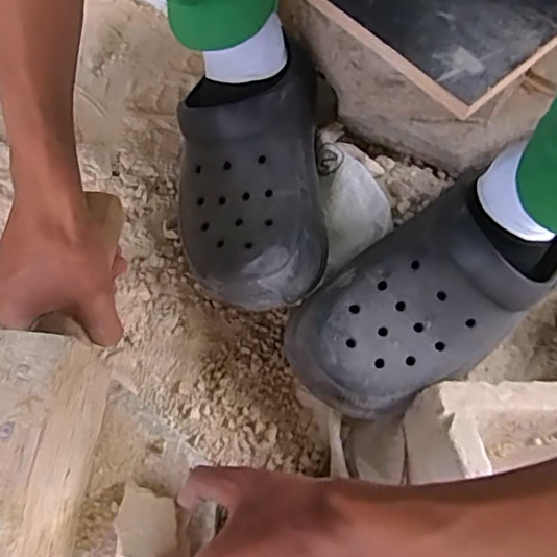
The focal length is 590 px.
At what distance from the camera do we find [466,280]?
0.435 metres

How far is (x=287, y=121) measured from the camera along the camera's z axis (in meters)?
0.472

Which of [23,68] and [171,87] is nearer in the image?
[23,68]

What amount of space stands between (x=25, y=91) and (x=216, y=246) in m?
0.181

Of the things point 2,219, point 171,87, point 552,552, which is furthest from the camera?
point 171,87

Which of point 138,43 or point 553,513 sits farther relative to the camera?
point 138,43

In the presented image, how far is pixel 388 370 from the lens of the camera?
0.429m

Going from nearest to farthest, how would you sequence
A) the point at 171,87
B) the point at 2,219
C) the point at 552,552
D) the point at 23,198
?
the point at 552,552 → the point at 23,198 → the point at 2,219 → the point at 171,87

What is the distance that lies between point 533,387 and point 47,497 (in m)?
0.329

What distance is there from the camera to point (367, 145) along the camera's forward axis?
0.550 m

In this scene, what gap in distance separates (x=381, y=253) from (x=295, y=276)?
0.066 meters

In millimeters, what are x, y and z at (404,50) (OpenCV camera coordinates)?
(91, -168, 438)

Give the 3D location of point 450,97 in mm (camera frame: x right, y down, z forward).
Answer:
(120, -129, 427)

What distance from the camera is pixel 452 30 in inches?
17.53

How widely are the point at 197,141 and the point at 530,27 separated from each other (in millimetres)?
262

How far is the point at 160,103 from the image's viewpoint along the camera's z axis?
54.6 centimetres

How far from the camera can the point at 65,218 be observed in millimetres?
350

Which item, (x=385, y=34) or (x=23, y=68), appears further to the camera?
(x=385, y=34)

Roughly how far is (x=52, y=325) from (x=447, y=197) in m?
0.302

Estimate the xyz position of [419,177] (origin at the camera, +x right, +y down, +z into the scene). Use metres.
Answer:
(0.120, -0.088, 0.522)

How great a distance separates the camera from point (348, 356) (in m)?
0.419

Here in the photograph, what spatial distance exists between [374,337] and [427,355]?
0.134ft

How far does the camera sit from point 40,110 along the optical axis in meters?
0.326
